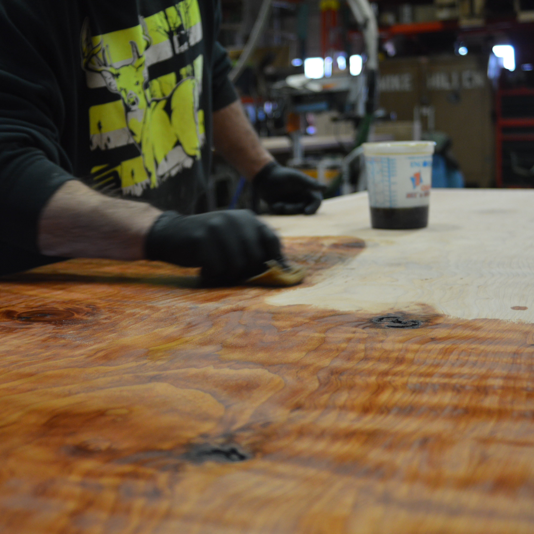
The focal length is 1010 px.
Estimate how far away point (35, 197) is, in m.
1.326
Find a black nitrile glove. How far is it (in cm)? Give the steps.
Pixel: (214, 245)
Edge pixels: (148, 237), (280, 251)
Apparent span = sqrt((280 - 148)^2 + (251 - 237)^2) = 133 px
True span ≈ 16.6 cm
Distance from the camera = focal length * true span / apparent span = 1010 * 16.6 / 133 = 126.1 cm
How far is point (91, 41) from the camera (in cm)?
158.8
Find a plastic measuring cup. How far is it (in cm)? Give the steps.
Pixel: (398, 183)
Edge pixels: (398, 141), (398, 228)
Apparent span = 228 - 141 = 87 px
True span ≈ 14.3 cm
Distance from the camera = focal length * true span / apparent span = 1010 * 14.3 / 87 = 166.0 cm
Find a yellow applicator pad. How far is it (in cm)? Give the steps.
Pixel: (280, 275)
Edge pixels: (247, 279), (307, 271)
Apparent span = sqrt((307 - 247)^2 + (279 - 271)^2) = 61 px
True span ≈ 7.6 cm
Distance from the camera = focal length * true span / apparent span = 1010 * 7.6 / 61 = 125.8 cm
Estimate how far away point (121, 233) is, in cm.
131.7
